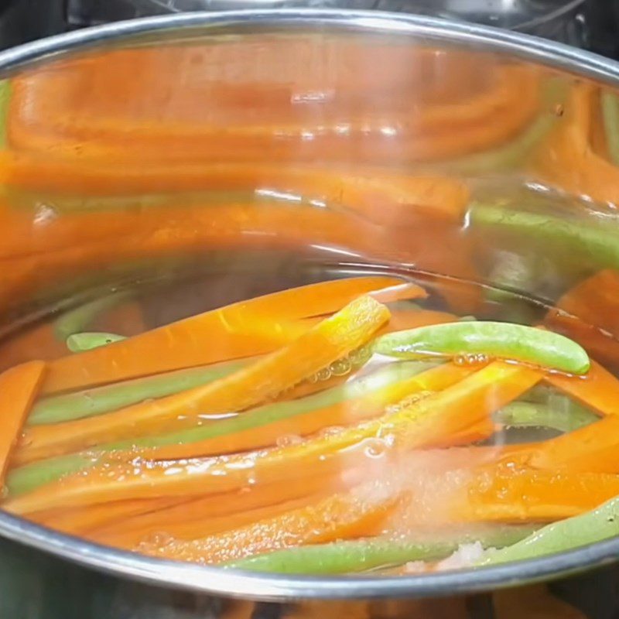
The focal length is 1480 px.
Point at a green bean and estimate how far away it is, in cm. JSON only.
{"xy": [217, 427], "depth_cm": 33.9}
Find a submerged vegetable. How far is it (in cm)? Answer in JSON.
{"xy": [374, 552], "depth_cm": 29.8}
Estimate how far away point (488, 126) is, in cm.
37.6
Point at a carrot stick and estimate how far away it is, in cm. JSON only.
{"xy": [220, 389], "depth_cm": 33.9}
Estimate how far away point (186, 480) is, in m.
0.324
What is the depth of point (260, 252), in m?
0.401
